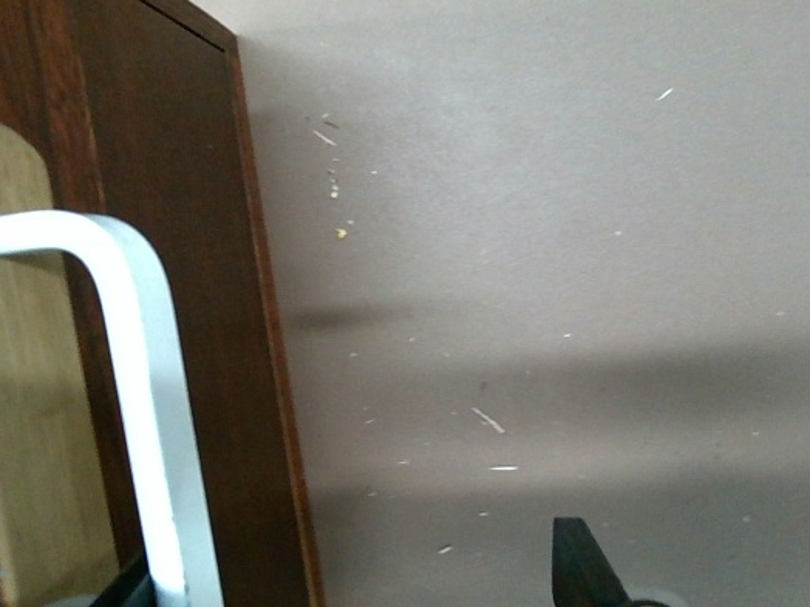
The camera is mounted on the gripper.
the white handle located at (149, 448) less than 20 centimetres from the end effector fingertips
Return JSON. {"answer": true}
